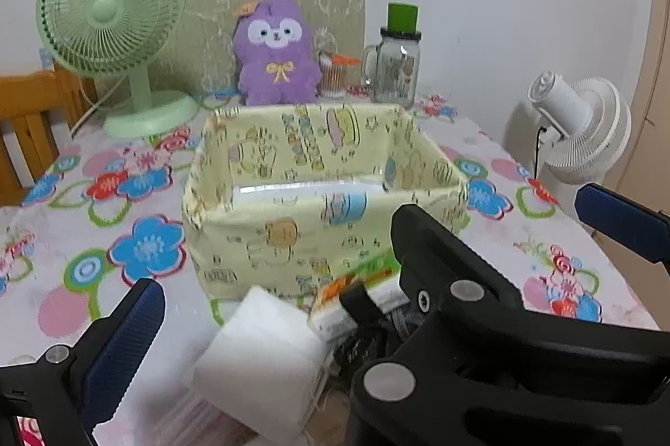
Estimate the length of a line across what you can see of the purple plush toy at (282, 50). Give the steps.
Actual span: about 12.6 cm
Endpoints: (237, 57), (312, 47)
Span in the image = sqrt((312 - 237)^2 + (57 - 47)^2) = 76 px
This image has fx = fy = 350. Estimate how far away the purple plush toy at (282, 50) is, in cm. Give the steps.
Distance from the camera = focal length * actual span / span in the image = 350 * 12.6 / 76 = 58.0 cm
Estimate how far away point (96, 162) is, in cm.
44.1
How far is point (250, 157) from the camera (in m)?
0.348
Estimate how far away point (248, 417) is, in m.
0.153
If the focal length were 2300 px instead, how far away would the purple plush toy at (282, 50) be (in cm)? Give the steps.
Distance from the camera = focal length * actual span / span in the image = 2300 * 12.6 / 76 = 381.3 cm
